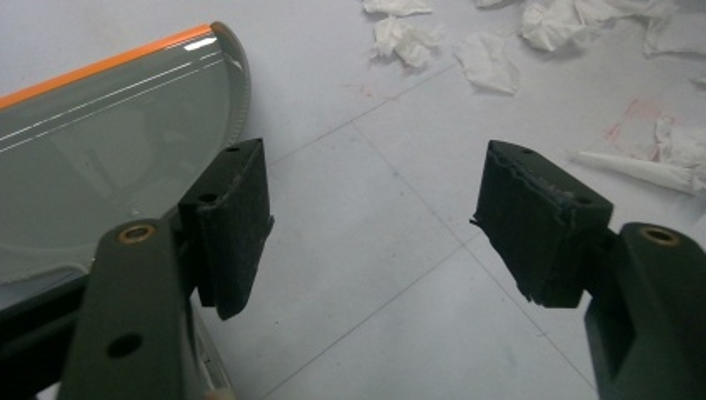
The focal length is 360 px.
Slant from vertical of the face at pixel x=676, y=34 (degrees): 86°
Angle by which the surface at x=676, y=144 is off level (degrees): 8°
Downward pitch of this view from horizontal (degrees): 62°
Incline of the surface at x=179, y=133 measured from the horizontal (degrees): 0°
